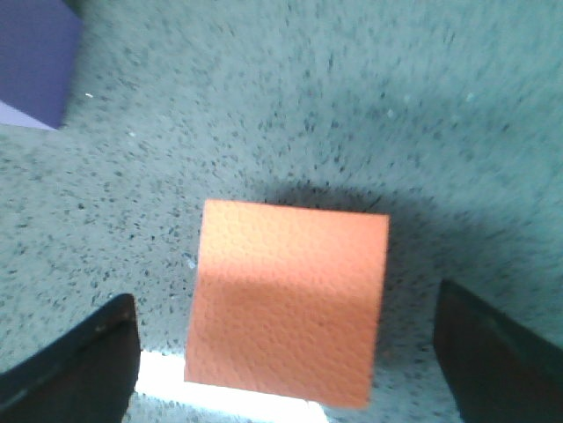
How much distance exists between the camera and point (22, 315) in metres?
0.208

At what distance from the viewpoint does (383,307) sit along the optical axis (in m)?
0.189

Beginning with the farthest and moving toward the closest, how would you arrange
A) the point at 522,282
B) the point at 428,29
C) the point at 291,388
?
the point at 428,29 → the point at 522,282 → the point at 291,388

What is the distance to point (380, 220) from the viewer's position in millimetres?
133

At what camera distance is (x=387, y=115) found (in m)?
0.202

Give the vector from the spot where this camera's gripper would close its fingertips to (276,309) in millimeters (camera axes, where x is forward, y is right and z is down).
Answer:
(17, -4, 1)

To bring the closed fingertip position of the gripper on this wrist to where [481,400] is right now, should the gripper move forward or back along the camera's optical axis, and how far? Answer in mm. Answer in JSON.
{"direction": "back", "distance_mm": 24}

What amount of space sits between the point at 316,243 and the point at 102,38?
0.166 meters

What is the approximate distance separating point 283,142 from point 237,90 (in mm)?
35

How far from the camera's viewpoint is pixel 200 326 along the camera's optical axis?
137 millimetres

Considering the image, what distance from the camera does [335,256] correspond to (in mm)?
133

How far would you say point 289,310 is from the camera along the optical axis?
0.437 feet

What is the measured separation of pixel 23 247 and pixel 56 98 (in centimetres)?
7.4

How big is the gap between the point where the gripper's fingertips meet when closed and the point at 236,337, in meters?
0.026

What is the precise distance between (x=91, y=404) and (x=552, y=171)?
19.3 cm

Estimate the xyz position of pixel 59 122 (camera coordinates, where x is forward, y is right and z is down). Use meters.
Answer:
(0.218, -0.110, -0.040)

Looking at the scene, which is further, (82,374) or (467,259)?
(467,259)

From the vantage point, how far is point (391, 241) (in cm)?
19.3

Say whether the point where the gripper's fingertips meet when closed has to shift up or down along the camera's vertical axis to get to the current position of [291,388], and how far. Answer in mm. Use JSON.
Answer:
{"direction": "down", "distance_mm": 24}

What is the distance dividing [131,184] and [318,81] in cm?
10.3

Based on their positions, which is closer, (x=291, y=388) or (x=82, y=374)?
(x=82, y=374)

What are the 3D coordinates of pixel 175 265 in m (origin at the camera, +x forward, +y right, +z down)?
(0.203, -0.048, 0.030)

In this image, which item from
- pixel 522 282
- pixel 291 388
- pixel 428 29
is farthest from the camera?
pixel 428 29

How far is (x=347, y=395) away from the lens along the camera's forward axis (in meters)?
0.129

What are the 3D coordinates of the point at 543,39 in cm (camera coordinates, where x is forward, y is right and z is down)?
(19.7, 12.0, -7.3)

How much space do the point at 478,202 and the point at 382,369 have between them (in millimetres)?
84

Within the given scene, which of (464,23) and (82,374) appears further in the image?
(464,23)
